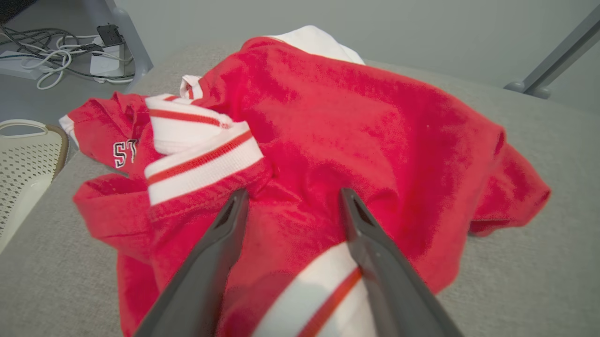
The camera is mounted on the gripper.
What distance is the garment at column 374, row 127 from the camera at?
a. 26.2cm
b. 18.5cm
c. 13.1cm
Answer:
c. 13.1cm
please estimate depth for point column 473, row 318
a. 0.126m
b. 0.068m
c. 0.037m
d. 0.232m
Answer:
a. 0.126m
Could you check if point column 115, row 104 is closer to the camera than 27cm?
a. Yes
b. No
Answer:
a. Yes
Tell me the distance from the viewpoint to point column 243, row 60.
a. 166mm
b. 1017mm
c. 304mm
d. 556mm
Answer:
a. 166mm
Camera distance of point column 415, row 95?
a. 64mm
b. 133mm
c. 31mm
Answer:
b. 133mm
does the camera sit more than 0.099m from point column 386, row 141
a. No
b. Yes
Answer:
b. Yes
